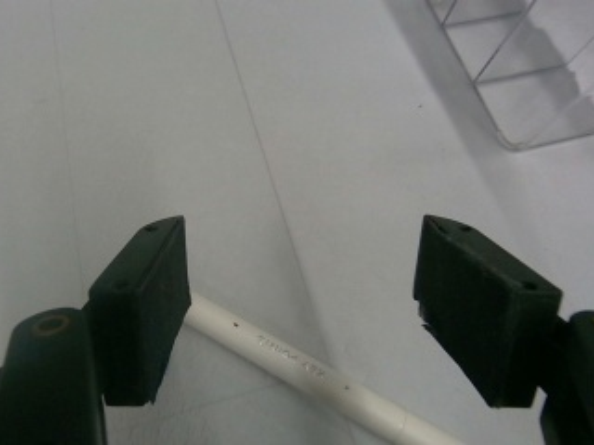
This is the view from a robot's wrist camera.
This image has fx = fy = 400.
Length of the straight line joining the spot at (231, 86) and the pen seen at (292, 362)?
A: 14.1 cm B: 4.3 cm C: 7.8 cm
A
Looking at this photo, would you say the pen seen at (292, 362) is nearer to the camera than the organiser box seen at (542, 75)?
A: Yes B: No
A
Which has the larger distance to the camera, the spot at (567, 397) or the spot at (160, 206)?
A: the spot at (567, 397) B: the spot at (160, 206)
B
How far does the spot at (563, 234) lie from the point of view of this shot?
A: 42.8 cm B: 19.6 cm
B
